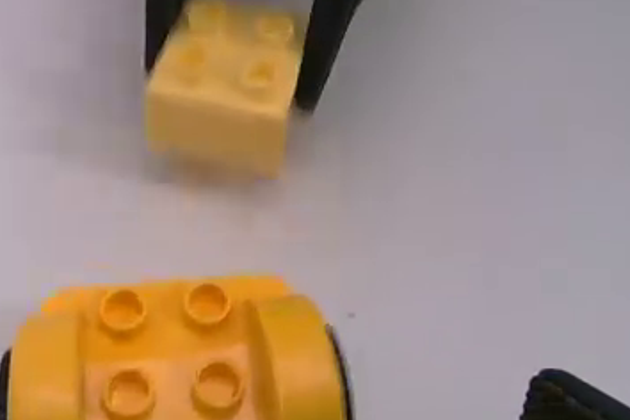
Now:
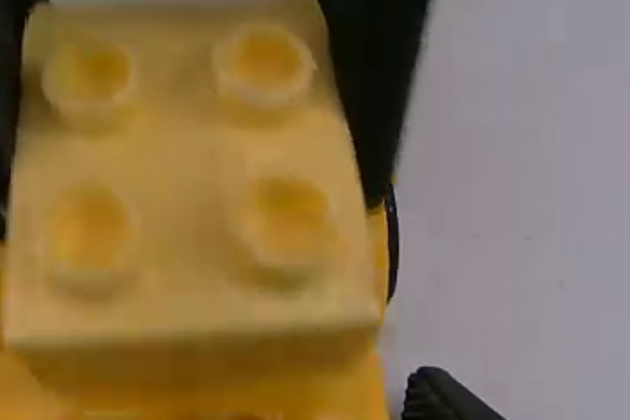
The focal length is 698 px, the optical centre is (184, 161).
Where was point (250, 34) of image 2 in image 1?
moved
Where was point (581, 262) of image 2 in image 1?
out of view
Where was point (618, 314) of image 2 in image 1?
out of view
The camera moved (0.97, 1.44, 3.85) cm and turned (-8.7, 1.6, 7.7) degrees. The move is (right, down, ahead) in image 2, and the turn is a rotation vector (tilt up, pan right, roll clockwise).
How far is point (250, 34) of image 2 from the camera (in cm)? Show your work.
Match in image 1: it moved, so can't triangulate
Depth by eye ≈ 7.4 cm
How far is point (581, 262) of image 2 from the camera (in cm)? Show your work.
Match in image 1: out of view, so can't triangulate
Depth by eye ≈ 11.2 cm
